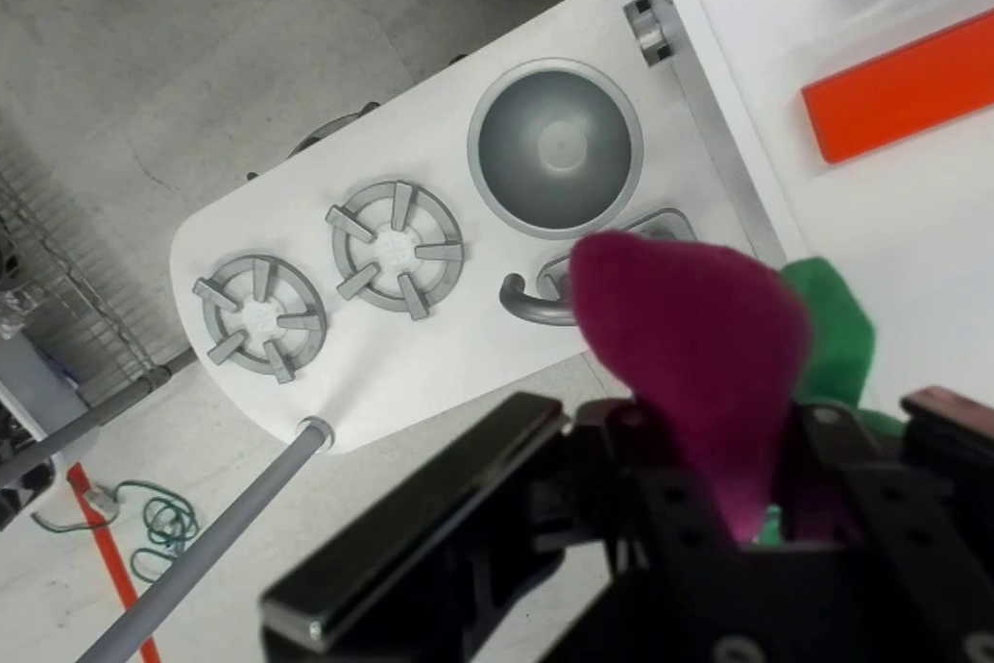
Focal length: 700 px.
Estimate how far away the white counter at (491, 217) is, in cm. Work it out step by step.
Real span ≈ 56.5 cm
Opposite edges: (206, 367), (688, 115)
Apparent span = √((688 − 206)² + (367 − 115)²) = 544 px
Depth = focal length × real span ÷ apparent span = 700 × 56.5 ÷ 544 = 72.7 cm
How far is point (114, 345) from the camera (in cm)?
122.6
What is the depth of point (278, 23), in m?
1.07
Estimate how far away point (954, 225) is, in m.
0.27
